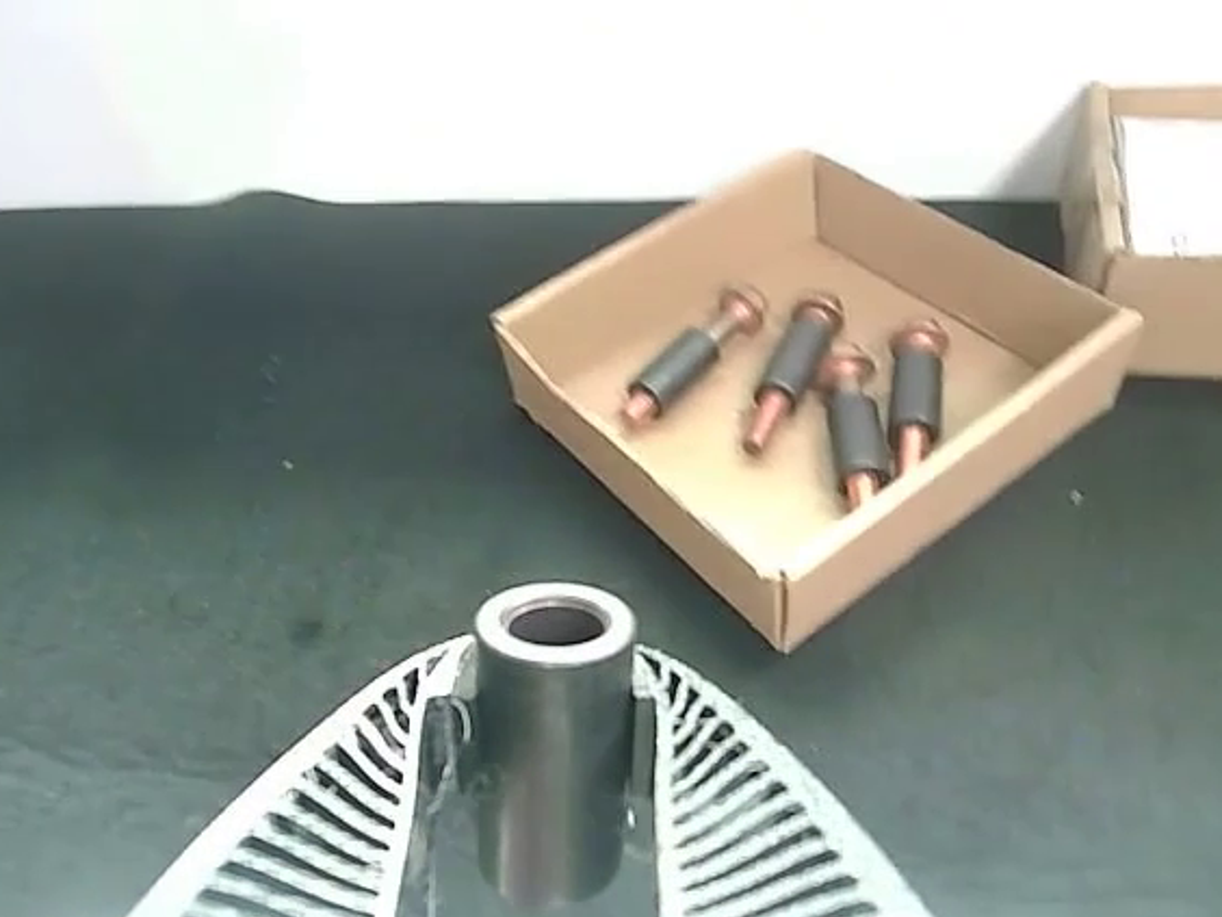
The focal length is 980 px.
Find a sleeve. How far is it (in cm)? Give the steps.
Location: (551, 751)
Endpoints: (548, 907), (556, 585)
Apparent size = sqrt((556 - 548)**2 + (907 - 585)**2) = 322 px
Physical size ~ 4.3 cm
Depth = focal length * physical size / apparent size = 980 * 4.3 / 322 = 13.1 cm
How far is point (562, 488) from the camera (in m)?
0.352
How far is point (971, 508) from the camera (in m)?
0.312
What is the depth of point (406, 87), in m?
0.440
